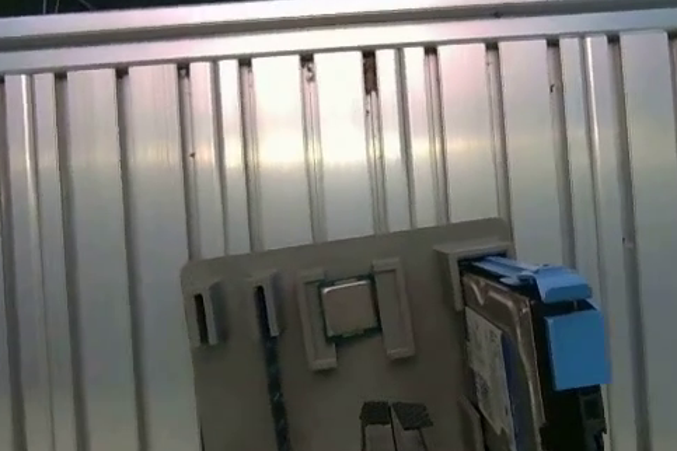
Input: Measure the width of the processor chip seen at [346, 306] from the image. (in cm)
Output: 3.3
Input: what depth is the blue rails seen at [568, 331] at
(in cm)
Output: 19.5
